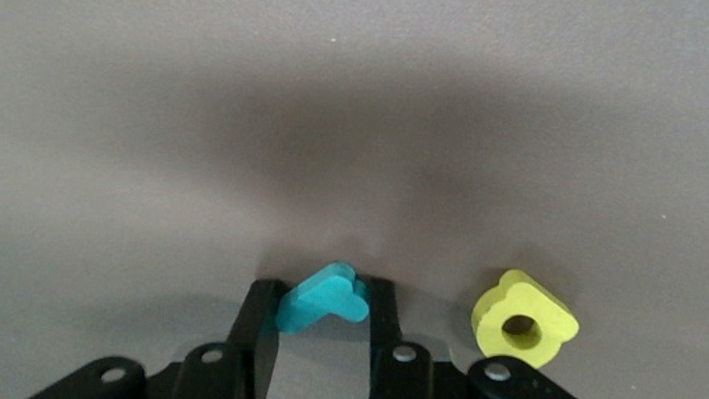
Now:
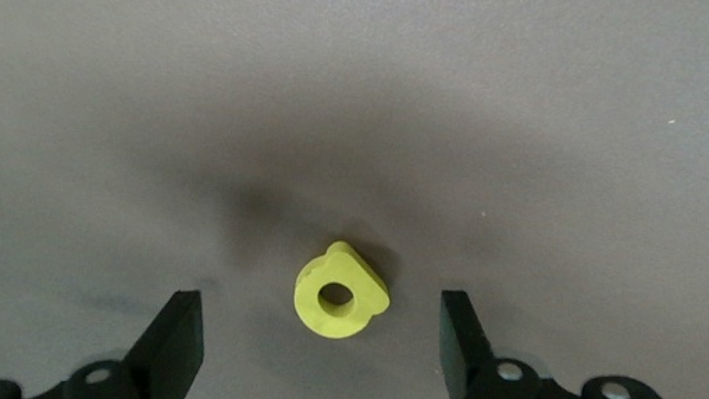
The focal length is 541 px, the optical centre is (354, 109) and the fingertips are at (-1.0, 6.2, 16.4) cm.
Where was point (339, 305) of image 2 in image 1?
[525, 337]
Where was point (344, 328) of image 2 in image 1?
[535, 361]
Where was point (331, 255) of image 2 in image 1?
[509, 286]
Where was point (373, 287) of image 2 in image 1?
[558, 312]
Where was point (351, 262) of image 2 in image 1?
[531, 290]
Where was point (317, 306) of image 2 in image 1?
[503, 342]
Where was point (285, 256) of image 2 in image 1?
[455, 294]
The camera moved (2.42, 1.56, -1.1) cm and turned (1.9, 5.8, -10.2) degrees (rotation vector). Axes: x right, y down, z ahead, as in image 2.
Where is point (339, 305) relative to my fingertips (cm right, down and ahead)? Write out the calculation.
Match in image 1: (525, 337)
Lens distortion: small
Without the rotation = (525, 337) rotated by (-1.9, -5.8, 10.2) degrees = (425, 375)
Shift in x = 425 - 339 = 86 px
Pixels from centre = 425 - 354 = 71 px
Depth = (focal length * move right - pixels from centre * move ahead) / shift = (541 * 2.42 - 71 * (-1.1)) / 86 = (1309.22 - (-78.1)) / 86 = 1387.32 / 86 = 16.1 cm
Right of the camera = (x - centre x) * depth / focal length = (339 - 354) * 16.1 / 541 = -0.4 cm
Down from the camera = (y - centre y) * depth / focal length = (305 - 109) * 16.1 / 541 = 5.8 cm
Offset = (right, down, depth) - fingertips = (-0.4, 5.8, 16.1) - (-1.0, 6.2, 16.4) = (0.6, -0.4, -0.3) cm
Between the fingers? yes
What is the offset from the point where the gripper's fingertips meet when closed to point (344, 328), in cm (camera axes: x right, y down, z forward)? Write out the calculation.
Match in image 1: (535, 361)
Lens distortion: small
Without the rotation = (535, 361) rotated by (-1.9, -5.8, 10.2) degrees = (431, 400)
Shift in x = 431 - 344 = 87 px
Pixels from centre = 431 - 354 = 77 px
Depth = (focal length * move right - pixels from centre * move ahead) / shift = (541 * 2.42 - 77 * (-1.1)) / 87 = (1309.22 - (-84.7)) / 87 = 1393.92 / 87 = 16.0 cm
Right of the camera = (x - centre x) * depth / focal length = (344 - 354) * 16.0 / 541 = -0.3 cm
Down from the camera = (y - centre y) * depth / focal length = (328 - 109) * 16.0 / 541 = 6.5 cm
Offset = (right, down, depth) - fingertips = (-0.3, 6.5, 16.0) - (-1.0, 6.2, 16.4) = (0.7, 0.3, -0.4) cm
Between the fingers? yes
